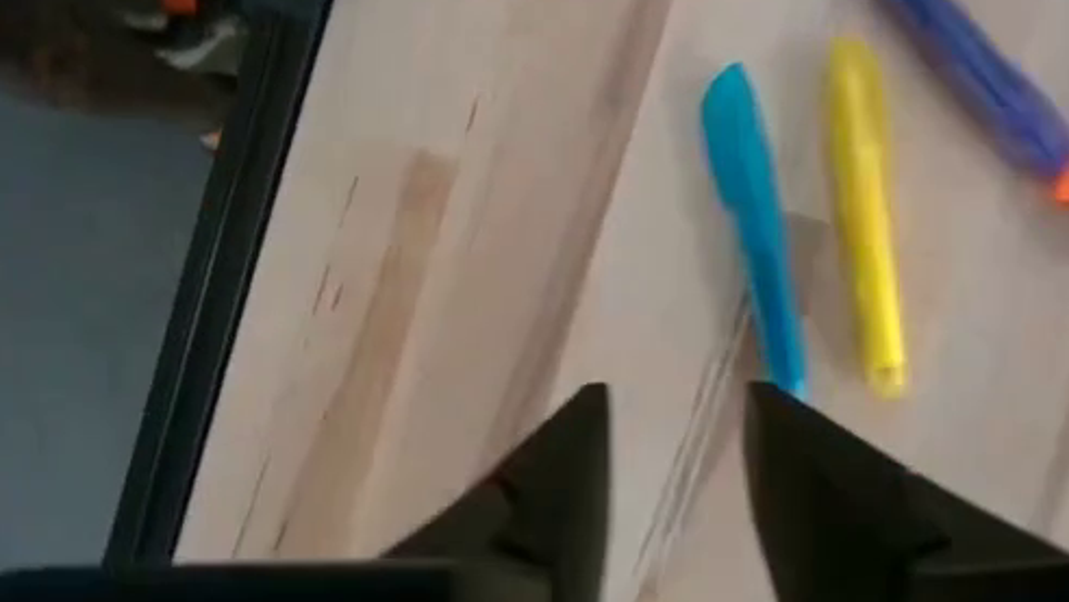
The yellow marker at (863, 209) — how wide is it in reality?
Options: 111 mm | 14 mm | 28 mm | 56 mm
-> 14 mm
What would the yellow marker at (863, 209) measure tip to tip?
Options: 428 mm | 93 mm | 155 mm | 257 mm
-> 93 mm
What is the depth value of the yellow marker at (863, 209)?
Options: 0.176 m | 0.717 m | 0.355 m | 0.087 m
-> 0.176 m
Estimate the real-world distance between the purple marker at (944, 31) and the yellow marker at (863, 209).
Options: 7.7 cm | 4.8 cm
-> 4.8 cm
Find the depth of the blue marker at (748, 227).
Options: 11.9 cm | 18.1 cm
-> 18.1 cm
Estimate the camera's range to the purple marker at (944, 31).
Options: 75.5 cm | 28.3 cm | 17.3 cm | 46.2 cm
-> 17.3 cm
